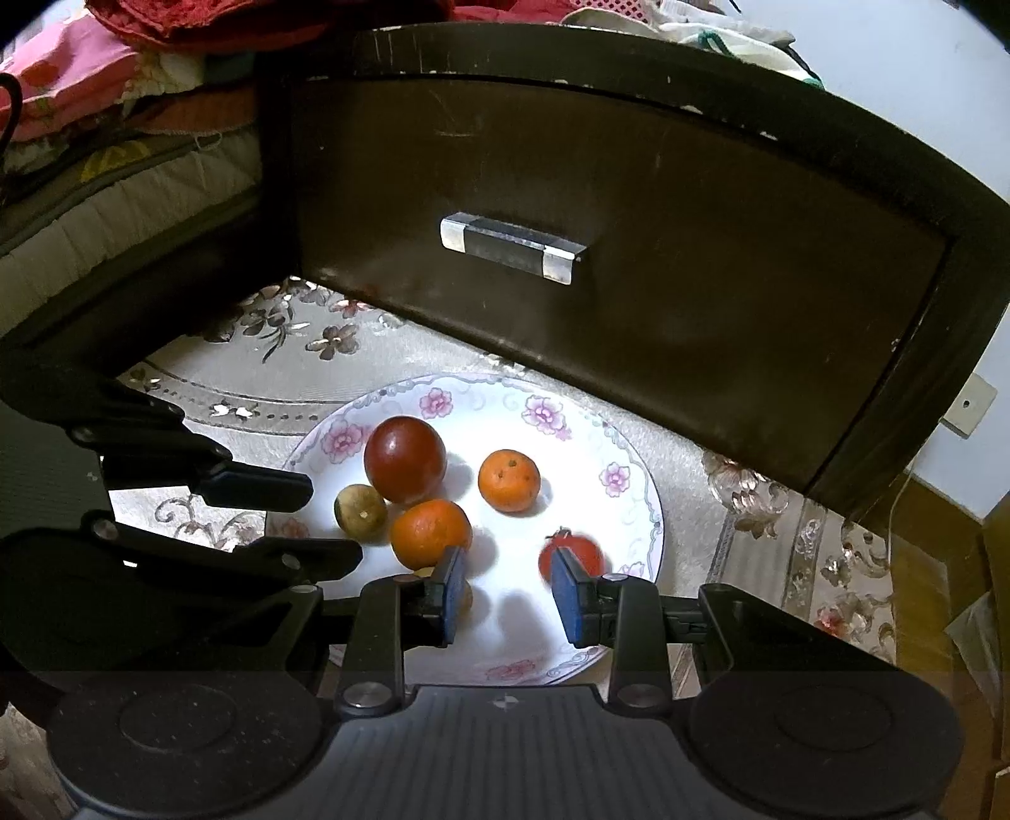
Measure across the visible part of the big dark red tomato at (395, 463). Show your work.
Actual span ≈ 4.1 cm
Edge pixels: (366, 475), (444, 444)
Span in pixels = √((444 − 366)² + (475 − 444)²) = 84 px
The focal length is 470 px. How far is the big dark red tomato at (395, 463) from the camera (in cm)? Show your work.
Depth = focal length × actual span ÷ span in pixels = 470 × 4.1 ÷ 84 = 22.9 cm
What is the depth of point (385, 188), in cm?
28.8
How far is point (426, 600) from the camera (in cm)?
10.3
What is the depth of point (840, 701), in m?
0.04
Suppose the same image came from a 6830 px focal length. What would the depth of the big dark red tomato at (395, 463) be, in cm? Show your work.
Depth = focal length × actual span ÷ span in pixels = 6830 × 4.1 ÷ 84 = 333.4 cm
